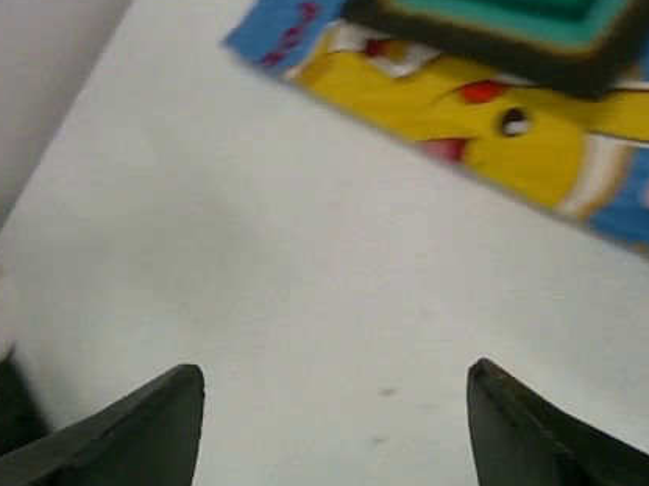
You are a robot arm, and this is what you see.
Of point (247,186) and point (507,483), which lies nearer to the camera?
Point (507,483).

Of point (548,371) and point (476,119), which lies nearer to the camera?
Point (548,371).

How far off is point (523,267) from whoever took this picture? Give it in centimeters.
30.5cm.

